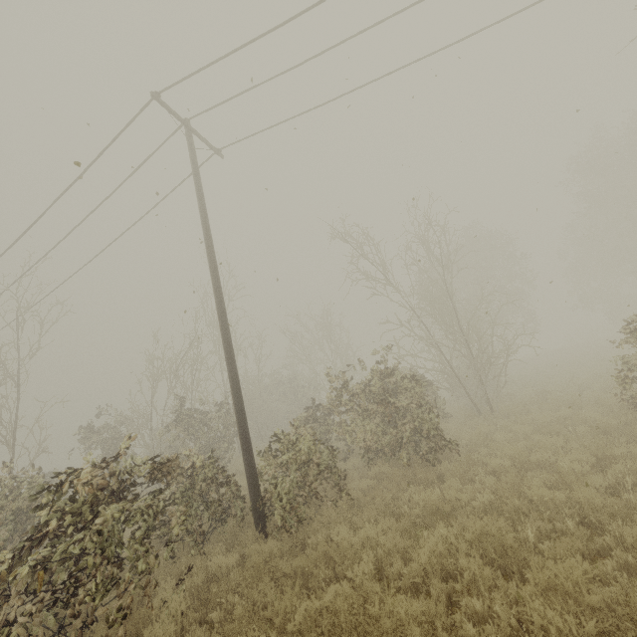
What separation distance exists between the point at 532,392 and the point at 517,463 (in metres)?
10.0

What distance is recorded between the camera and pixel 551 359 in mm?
28391

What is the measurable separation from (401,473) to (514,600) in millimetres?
4803

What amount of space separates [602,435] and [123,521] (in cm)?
1070

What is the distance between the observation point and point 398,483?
845cm

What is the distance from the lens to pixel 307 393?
25312mm

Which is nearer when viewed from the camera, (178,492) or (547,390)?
(178,492)

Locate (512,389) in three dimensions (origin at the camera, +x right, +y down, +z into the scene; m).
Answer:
(11.36, 4.18, 18.69)

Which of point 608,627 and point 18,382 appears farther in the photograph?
point 18,382

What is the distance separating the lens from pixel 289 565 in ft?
18.2

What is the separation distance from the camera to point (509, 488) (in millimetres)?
6391

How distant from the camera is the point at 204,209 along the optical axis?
30.9ft

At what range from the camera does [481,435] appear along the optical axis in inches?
420

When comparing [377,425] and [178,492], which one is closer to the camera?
[178,492]

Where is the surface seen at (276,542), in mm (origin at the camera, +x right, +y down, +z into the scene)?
(-892, 4732, 6715)

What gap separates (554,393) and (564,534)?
435 inches

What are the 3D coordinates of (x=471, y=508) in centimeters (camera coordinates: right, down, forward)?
(297, 369, 620)

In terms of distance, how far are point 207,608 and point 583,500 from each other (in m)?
6.62

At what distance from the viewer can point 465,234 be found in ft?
108

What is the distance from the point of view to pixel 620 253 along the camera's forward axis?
91.1 feet

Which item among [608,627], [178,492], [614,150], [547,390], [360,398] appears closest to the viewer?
[608,627]

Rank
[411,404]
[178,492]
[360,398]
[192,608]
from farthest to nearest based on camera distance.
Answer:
[360,398] > [411,404] > [178,492] > [192,608]
